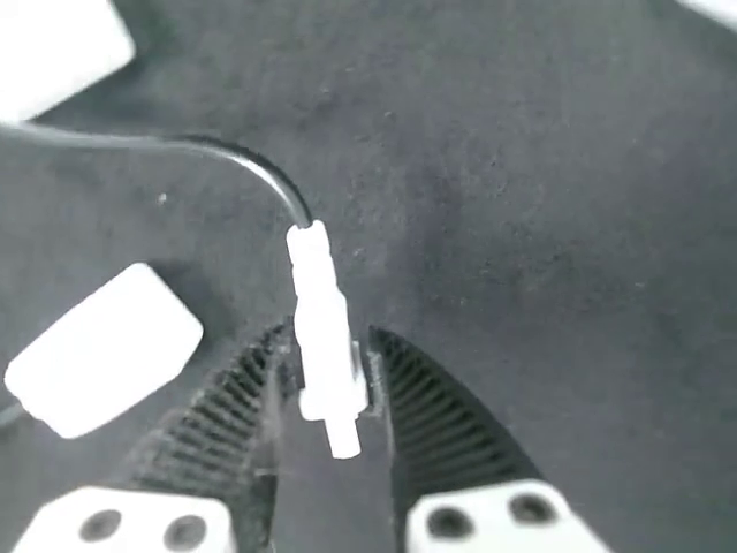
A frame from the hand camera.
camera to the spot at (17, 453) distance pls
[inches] 6.9 in or so.
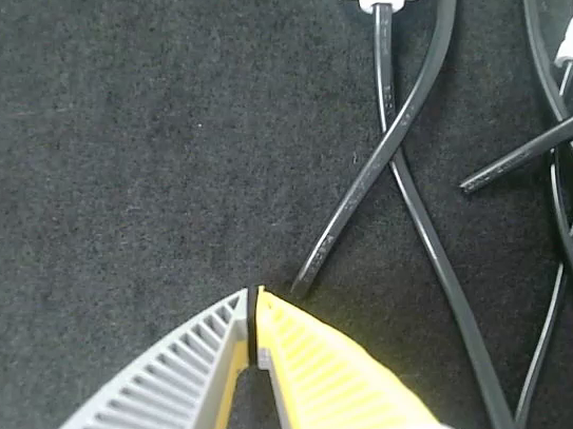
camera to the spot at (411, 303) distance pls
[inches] 5.4 in or so.
